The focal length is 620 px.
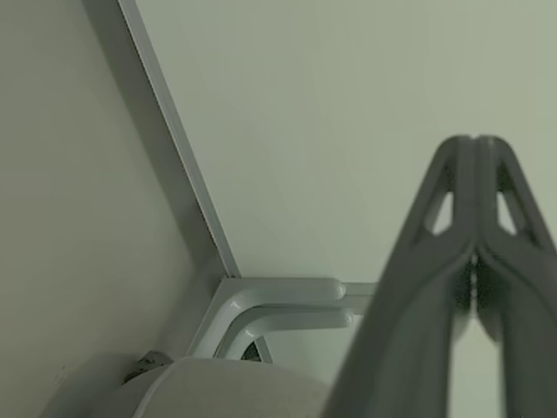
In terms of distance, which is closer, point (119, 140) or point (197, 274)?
point (119, 140)

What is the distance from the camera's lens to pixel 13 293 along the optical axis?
0.68m

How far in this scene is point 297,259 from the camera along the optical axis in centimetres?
91.2

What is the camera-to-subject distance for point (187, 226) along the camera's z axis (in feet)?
3.11

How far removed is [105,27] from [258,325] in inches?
18.64

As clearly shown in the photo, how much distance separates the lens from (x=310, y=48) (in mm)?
669

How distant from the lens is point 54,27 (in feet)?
2.30

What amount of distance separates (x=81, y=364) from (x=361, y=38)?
460mm

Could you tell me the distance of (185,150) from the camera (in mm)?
830

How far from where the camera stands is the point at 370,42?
0.64 m

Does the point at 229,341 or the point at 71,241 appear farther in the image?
the point at 229,341

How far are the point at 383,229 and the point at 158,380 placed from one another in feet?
1.01

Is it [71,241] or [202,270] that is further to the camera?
[202,270]

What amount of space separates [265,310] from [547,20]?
606 millimetres

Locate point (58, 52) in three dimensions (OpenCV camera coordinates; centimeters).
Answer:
(-22.1, -16.4, 70.5)

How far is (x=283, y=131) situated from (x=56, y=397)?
1.172 ft

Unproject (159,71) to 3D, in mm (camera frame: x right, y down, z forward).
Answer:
(-131, -158, 753)

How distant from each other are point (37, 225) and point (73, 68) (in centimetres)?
16.7

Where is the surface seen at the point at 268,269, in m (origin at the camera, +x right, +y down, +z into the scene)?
(-0.009, 0.085, 0.944)

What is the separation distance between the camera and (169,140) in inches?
35.14

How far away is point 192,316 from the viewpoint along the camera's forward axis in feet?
3.17
